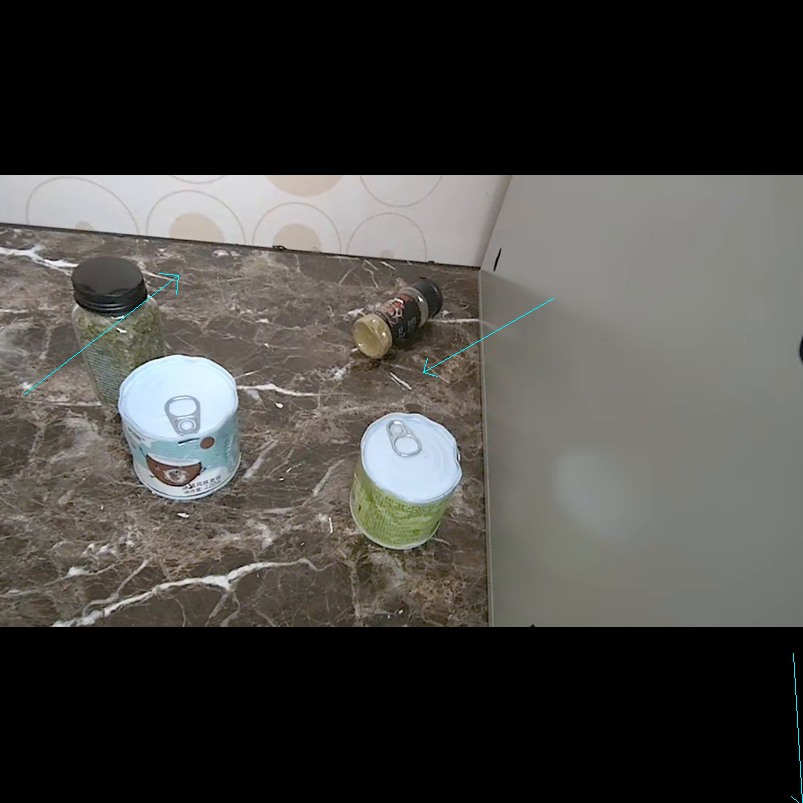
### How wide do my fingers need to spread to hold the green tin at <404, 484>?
7.0 cm

